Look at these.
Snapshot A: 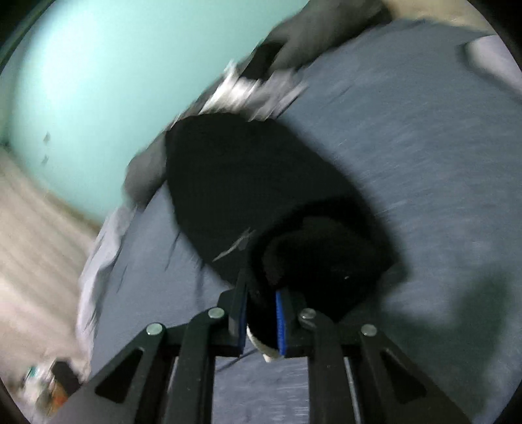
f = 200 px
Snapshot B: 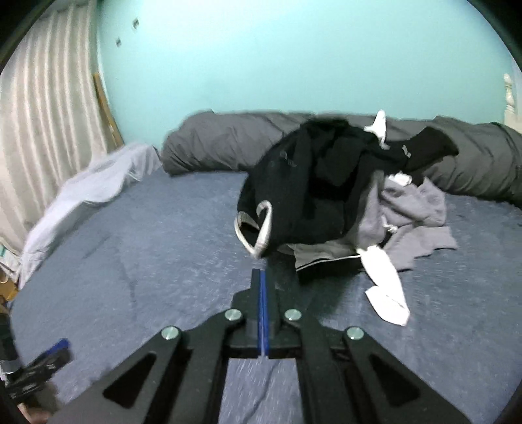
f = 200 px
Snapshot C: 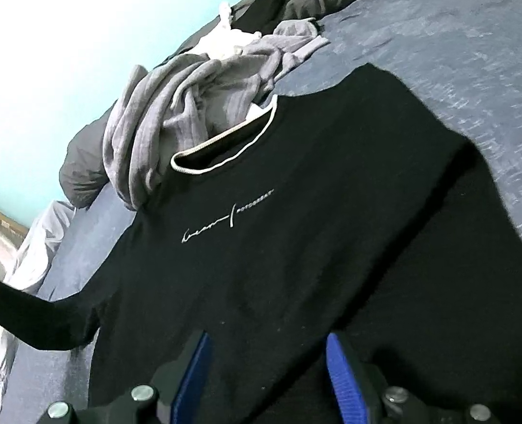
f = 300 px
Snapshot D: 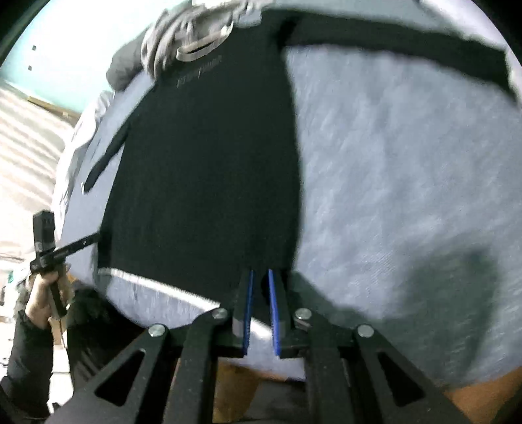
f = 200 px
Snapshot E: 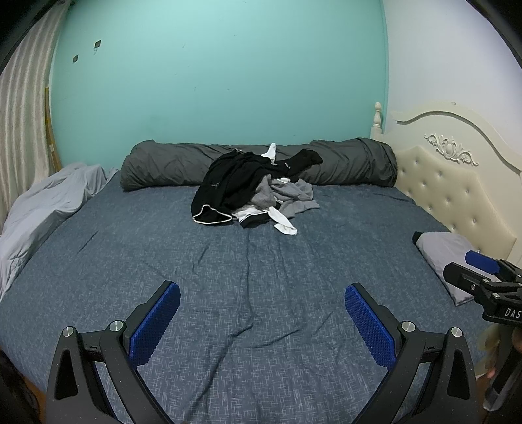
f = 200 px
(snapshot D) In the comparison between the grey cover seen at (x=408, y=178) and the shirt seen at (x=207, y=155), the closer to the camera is the grey cover.
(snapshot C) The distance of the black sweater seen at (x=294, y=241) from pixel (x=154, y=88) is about 14.3 inches.
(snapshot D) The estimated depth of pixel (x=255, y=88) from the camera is 8.9 inches.
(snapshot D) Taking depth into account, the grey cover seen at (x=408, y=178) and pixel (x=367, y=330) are 4.1 inches apart.
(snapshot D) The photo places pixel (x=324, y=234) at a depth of 5.2 inches.
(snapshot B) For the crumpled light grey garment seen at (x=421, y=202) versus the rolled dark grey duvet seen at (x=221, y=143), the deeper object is the rolled dark grey duvet.
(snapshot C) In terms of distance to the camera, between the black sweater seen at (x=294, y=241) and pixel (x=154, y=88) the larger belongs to pixel (x=154, y=88).
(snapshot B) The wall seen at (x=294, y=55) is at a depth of 24.6 inches.
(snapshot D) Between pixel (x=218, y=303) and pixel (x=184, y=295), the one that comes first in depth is pixel (x=218, y=303).
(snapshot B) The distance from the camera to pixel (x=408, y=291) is 10.4 inches.
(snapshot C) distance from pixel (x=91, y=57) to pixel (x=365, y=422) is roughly 54.7 inches
